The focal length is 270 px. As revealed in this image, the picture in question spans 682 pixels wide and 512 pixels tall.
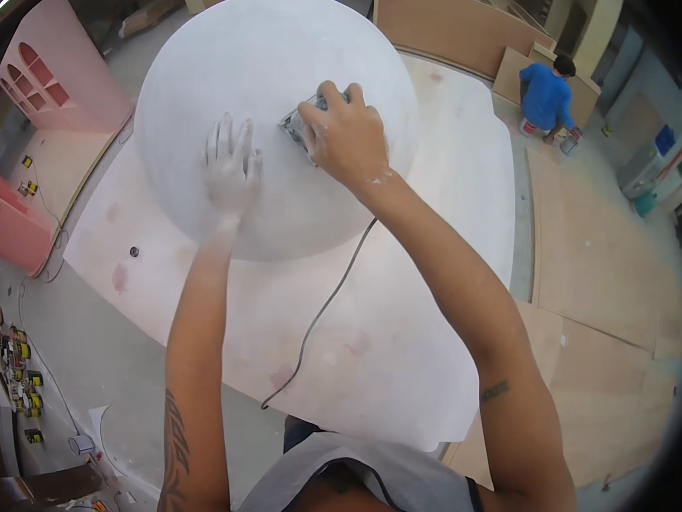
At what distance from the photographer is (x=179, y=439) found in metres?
0.189

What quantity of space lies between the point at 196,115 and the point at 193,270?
0.895ft

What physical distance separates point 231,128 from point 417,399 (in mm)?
724

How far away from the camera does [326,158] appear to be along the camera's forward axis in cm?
30.1

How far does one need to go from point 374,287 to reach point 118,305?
31.45 inches

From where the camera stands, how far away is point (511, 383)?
0.678 ft

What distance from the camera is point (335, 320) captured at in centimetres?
63.1

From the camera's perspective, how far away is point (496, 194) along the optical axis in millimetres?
934

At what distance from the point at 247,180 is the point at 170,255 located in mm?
467

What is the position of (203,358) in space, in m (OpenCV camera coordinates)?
(-0.160, 0.125, 0.270)

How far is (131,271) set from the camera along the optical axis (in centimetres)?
65.1

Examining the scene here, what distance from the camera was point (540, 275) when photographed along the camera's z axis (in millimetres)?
1493

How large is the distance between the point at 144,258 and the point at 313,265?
54.5 centimetres

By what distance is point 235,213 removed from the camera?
412 mm

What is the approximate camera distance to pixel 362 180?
0.302 metres

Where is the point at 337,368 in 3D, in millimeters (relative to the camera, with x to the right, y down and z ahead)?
(-4, 271, 604)

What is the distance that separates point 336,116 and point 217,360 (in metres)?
0.335

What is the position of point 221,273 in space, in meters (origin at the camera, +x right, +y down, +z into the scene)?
(-0.173, 0.026, 0.362)
